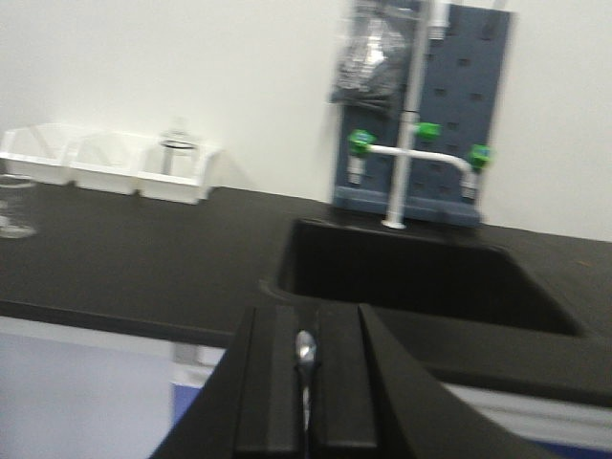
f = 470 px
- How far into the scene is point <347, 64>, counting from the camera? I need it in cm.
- The camera is 119.6 centimetres from point <347, 64>.
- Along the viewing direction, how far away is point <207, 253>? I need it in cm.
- Around 88.1 centimetres.
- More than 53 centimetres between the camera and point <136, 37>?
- Yes.
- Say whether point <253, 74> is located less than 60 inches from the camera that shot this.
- Yes.
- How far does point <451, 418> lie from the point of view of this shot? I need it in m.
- Maybe 0.076 metres.
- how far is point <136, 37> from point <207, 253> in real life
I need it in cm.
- Straight line: 70.7 centimetres.
